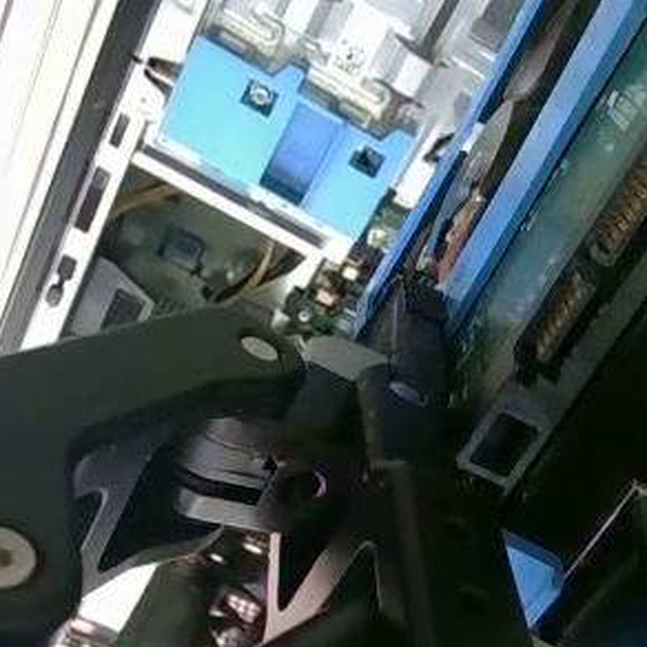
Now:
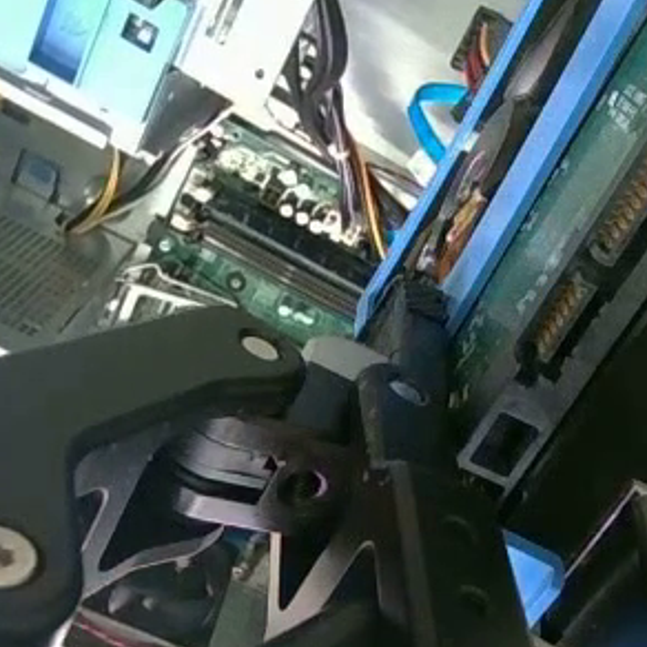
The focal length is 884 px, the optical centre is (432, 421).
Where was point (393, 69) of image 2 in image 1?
hidden
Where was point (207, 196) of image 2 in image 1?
[354, 274]
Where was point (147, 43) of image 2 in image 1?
[372, 170]
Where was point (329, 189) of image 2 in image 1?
hidden
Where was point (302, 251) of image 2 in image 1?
hidden
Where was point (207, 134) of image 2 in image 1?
hidden
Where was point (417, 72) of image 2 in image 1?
hidden
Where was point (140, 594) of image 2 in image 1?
out of view
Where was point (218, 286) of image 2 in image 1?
hidden
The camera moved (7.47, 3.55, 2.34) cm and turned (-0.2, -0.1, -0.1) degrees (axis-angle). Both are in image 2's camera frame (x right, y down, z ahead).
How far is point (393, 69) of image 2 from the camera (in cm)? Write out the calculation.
Same point in image 1: hidden, so can't triangulate
Depth: about 45.8 cm
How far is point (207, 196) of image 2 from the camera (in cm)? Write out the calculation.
Same point in image 1: (354, 274)
Lens distortion: small
With the camera's turn undone = (354, 274) rotated by (0.2, 0.1, 0.1) degrees = (356, 271)
Shift in x = 356 - 207 = 149 px
Pixels from centre = 356 - 432 = -76 px
Depth = (focal length * move right - pixels from centre * move ahead) / shift = (884 * 7.47 - (-76) * 2.34) / 149 = (6603.48 - (-177.84)) / 149 = 6781.32 / 149 = 45.5 cm
